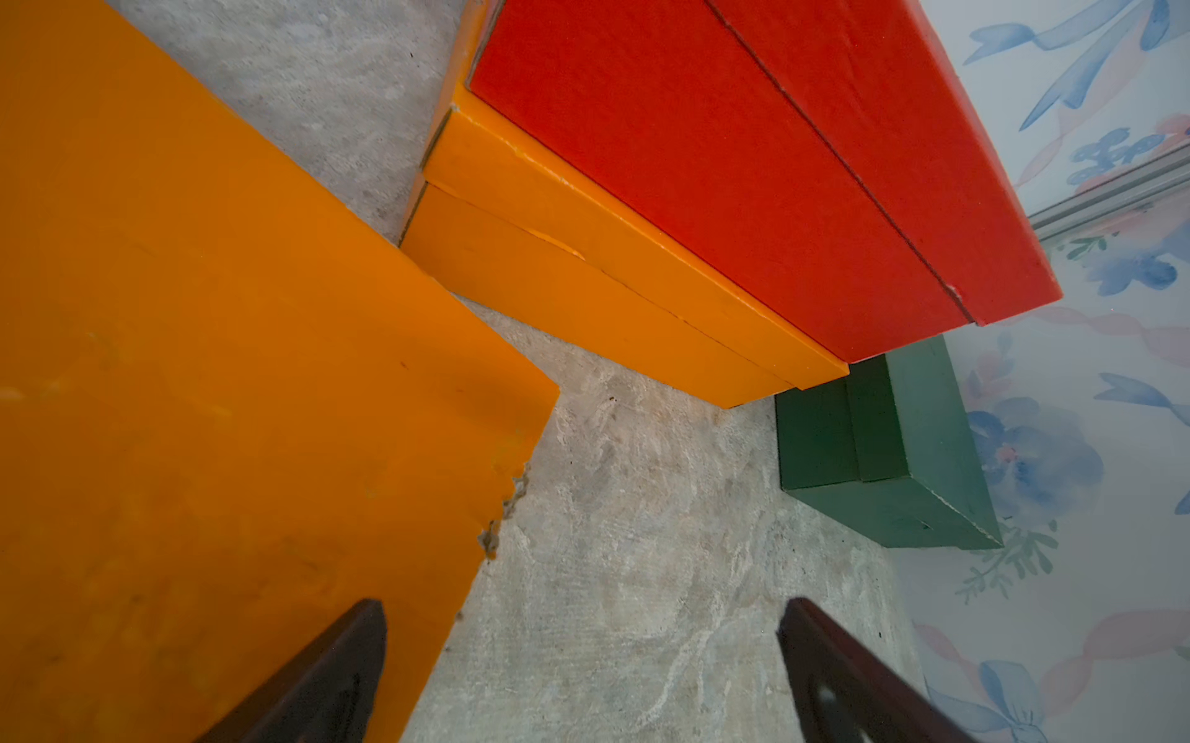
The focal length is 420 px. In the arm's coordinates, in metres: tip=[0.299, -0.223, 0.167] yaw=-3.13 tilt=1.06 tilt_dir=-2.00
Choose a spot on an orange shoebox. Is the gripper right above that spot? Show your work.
Orange shoebox: pixel (634, 298)
Where the gripper would land: (509, 608)
Error right in the image ≈ 0.092 m
Error up in the image ≈ 0.161 m
Image right, in the arm's axes = (cos(yaw), sin(yaw)) = (cos(-3.13), sin(-3.13)) = (-1.000, -0.012)
Image up, in the arm's axes = (-sin(yaw), cos(yaw)) = (0.012, -1.000)
Move = error right × image right + error up × image up = 0.092 × (-1.000, -0.012) + 0.161 × (0.012, -1.000) = (-0.090, -0.162) m
New position = tip + move = (0.299, -0.223) + (-0.090, -0.162) = (0.209, -0.385) m
Length of the move = √((-0.090)² + (-0.162)²) = 0.185 m
Lined up (within 0.02 m)? 0.185 ≥ 0.02, so no
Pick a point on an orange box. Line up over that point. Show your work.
Orange box: pixel (270, 424)
Where the gripper would land: (509, 608)
Error right in the image ≈ -0.069 m
Error up in the image ≈ 0.039 m
Image right, in the arm's axes = (cos(yaw), sin(yaw)) = (cos(-3.13), sin(-3.13)) = (-1.000, -0.012)
Image up, in the arm's axes = (-sin(yaw), cos(yaw)) = (0.012, -1.000)
Move = error right × image right + error up × image up = -0.069 × (-1.000, -0.012) + 0.039 × (0.012, -1.000) = (0.069, -0.038) m
New position = tip + move = (0.299, -0.223) + (0.069, -0.038) = (0.368, -0.261) m
Length of the move = √(0.069² + (-0.038)²) = 0.079 m
Lined up already (within 0.02 m)? 0.079 ≥ 0.02, so no
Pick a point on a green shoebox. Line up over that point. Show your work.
Green shoebox: pixel (874, 434)
Where the gripper would land: (509, 608)
Error right in the image ≈ 0.371 m
Error up in the image ≈ 0.125 m
Image right, in the arm's axes = (cos(yaw), sin(yaw)) = (cos(-3.13), sin(-3.13)) = (-1.000, -0.012)
Image up, in the arm's axes = (-sin(yaw), cos(yaw)) = (0.012, -1.000)
Move = error right × image right + error up × image up = 0.371 × (-1.000, -0.012) + 0.125 × (0.012, -1.000) = (-0.369, -0.129) m
New position = tip + move = (0.299, -0.223) + (-0.369, -0.129) = (-0.070, -0.352) m
Length of the move = √((-0.369)² + (-0.129)²) = 0.391 m
Lined up already (within 0.02 m)? 0.391 ≥ 0.02, so no
